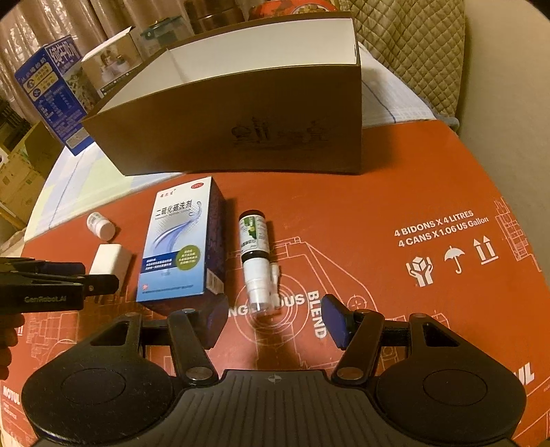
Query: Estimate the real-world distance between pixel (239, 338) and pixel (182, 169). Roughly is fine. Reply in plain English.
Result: approx 0.22 meters
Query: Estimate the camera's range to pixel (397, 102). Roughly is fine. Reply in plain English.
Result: Maybe 0.30 meters.
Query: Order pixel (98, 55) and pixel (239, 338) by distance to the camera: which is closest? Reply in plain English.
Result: That's pixel (239, 338).
